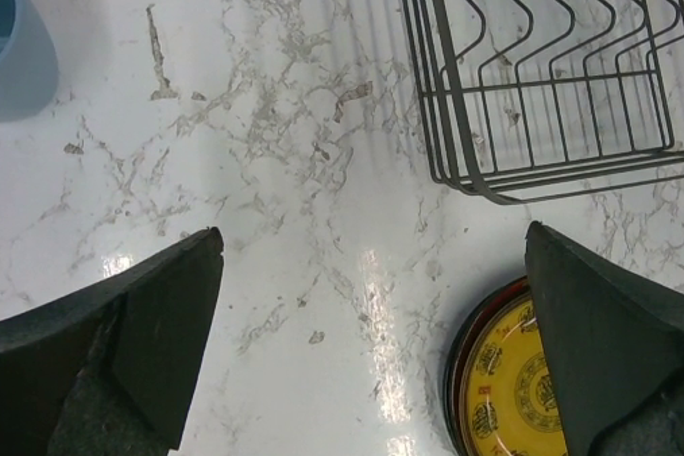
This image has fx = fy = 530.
In the camera's view, would moving the gripper a little to the left bring it sideways nearer to the close pale blue plastic cup located at (18, 64)?
Answer:
Yes
Which side of the frame should the arm head for if it wants to avoid the yellow plate located at (510, 418): left or right?
Answer:
Left
